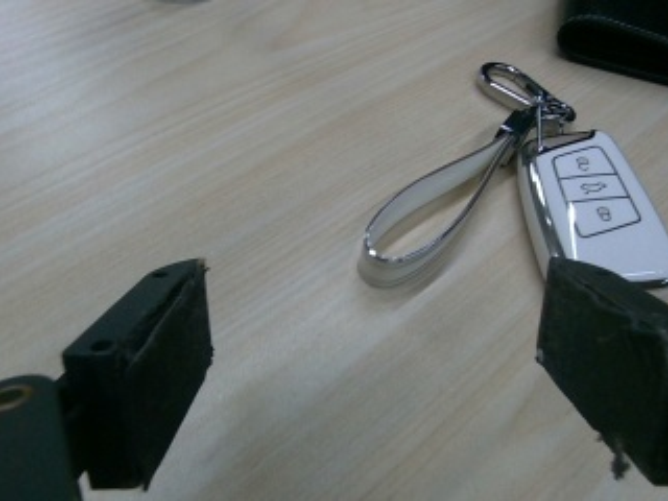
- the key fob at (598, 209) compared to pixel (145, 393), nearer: pixel (145, 393)
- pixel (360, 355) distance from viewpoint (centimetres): 13
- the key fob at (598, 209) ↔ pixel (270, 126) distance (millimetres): 122
